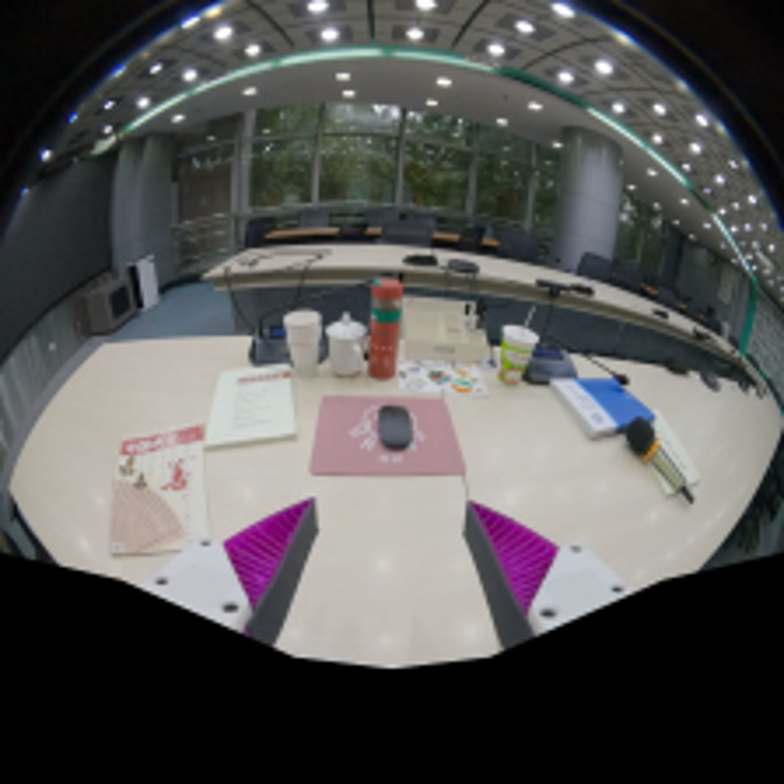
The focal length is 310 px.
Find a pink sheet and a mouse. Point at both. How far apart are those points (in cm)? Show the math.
Pink sheet: pixel (348, 432), depth ≈ 55.6 cm
Mouse: pixel (397, 432), depth ≈ 54.7 cm
Offset in the image plane ≈ 9.0 cm
Depth offset = 55.6 - 54.7 = 0.9 cm
Total distance = √(offset in the image plane² + depth offset²) = √(9.0² + 0.9²) = 9.0 cm
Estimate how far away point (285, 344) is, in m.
0.759
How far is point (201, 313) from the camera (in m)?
2.843
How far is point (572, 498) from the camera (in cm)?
44.5
